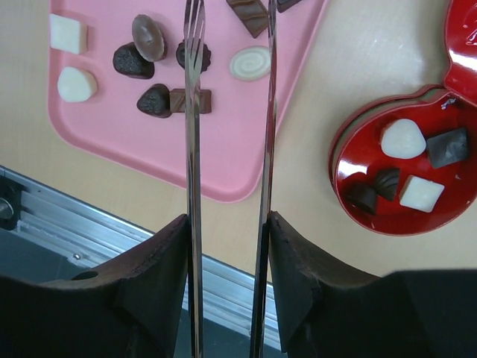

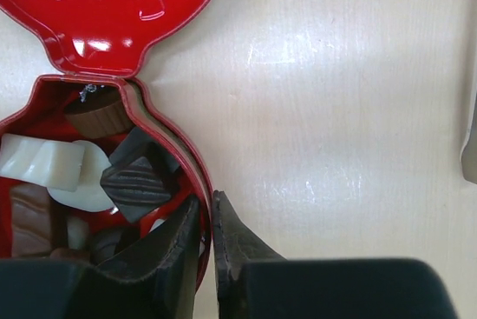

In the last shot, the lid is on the left.
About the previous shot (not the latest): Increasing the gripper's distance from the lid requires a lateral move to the left.
